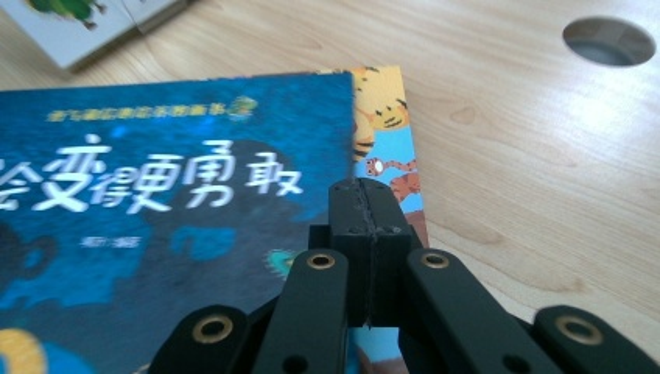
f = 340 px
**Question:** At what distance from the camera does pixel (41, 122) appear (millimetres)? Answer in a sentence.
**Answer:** In camera coordinates, pixel (41, 122) has a depth of 181 millimetres.

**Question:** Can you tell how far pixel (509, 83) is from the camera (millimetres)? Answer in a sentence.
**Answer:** Measured from the camera, pixel (509, 83) is 197 millimetres away.

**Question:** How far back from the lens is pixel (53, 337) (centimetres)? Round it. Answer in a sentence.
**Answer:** From the lens, pixel (53, 337) is about 12 centimetres away.

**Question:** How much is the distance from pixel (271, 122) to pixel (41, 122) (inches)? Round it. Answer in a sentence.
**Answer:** The Euclidean distance from pixel (271, 122) to pixel (41, 122) measures 5 inches.

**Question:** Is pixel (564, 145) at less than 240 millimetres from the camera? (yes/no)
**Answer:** yes

